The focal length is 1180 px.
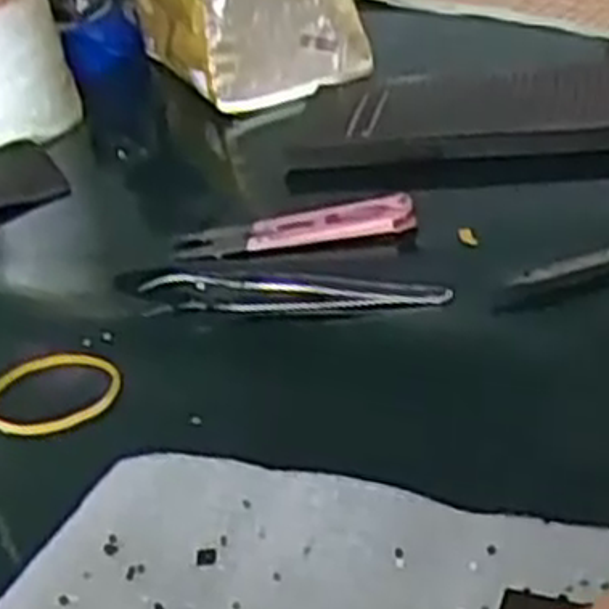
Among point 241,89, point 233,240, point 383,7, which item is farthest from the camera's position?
point 383,7

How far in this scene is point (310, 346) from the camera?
0.443 metres

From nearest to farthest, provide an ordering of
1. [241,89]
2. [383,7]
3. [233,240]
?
1. [233,240]
2. [241,89]
3. [383,7]

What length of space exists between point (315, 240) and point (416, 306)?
2.75 inches

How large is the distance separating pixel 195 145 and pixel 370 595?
1.550 feet

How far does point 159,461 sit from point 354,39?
13.04 inches

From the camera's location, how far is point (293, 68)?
2.058 ft

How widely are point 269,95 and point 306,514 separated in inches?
13.34

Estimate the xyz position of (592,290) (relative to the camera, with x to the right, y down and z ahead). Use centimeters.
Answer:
(10.4, -0.5, 42.3)

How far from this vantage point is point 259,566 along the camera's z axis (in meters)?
0.321

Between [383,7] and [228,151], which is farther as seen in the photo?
[383,7]

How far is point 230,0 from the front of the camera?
59.8 centimetres

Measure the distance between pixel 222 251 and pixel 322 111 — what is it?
167 millimetres

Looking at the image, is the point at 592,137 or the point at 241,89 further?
the point at 241,89

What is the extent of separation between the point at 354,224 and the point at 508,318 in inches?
3.51

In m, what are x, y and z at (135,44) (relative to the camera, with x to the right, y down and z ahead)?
(-0.100, -0.154, 0.726)

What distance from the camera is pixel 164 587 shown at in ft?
1.055

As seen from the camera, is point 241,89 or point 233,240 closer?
point 233,240

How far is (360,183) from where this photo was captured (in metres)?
0.554

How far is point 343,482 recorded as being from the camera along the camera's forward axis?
33.6cm

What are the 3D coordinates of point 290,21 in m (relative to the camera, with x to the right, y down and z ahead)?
(-0.007, -0.144, 0.615)

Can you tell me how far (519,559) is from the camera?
0.993ft

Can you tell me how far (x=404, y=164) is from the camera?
53.8 centimetres
